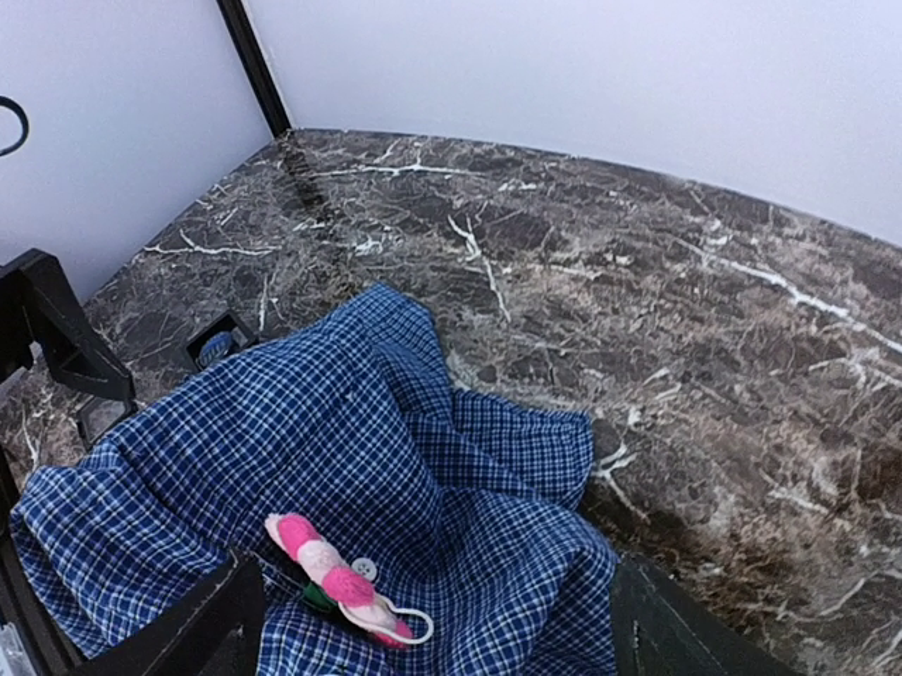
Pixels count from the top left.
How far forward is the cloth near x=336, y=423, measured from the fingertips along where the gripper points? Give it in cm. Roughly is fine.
Approx. 12 cm

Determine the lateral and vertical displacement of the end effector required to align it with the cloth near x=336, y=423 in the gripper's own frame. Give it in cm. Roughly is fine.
5 cm to the left, then 4 cm down

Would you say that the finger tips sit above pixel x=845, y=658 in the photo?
Yes

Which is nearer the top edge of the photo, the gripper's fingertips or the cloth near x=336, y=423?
The cloth near x=336, y=423

